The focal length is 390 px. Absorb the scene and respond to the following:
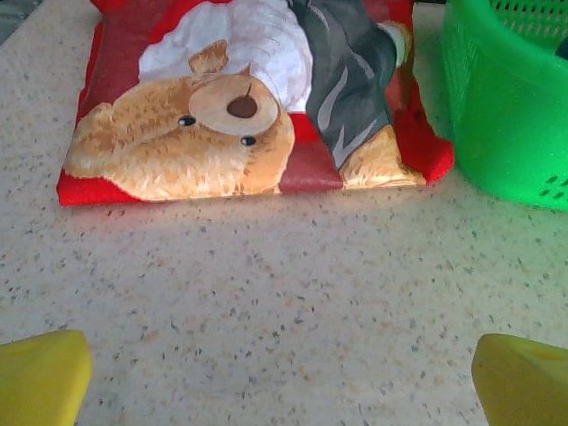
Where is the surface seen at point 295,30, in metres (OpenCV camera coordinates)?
(0.007, -0.113, 0.239)

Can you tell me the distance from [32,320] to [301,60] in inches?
7.73

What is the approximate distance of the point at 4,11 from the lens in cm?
37.1

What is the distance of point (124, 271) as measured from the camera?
18.7 centimetres

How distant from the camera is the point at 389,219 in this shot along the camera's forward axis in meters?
0.220

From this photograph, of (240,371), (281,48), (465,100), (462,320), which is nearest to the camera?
(240,371)

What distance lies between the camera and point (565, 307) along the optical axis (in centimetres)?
19.3

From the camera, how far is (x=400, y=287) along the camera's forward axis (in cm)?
19.3

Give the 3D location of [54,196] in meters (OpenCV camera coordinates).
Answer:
(-0.128, -0.009, 0.212)

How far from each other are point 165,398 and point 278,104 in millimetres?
159

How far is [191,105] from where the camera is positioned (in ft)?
0.741

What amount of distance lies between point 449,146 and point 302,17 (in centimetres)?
12.1

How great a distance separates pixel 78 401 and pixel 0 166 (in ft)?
0.631

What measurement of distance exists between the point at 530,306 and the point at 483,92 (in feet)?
0.352

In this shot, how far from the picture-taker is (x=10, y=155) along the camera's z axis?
0.751ft

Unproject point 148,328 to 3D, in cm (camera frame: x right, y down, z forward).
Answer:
(-6.0, 5.1, 17.1)

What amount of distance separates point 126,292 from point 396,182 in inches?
6.09

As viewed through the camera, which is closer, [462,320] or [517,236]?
[462,320]

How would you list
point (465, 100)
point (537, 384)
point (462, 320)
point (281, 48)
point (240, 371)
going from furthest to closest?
point (281, 48) → point (465, 100) → point (462, 320) → point (240, 371) → point (537, 384)

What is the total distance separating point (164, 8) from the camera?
0.265m

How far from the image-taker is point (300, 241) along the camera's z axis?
0.206 m

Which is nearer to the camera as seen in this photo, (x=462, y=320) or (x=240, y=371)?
(x=240, y=371)

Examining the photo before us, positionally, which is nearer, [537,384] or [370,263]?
[537,384]
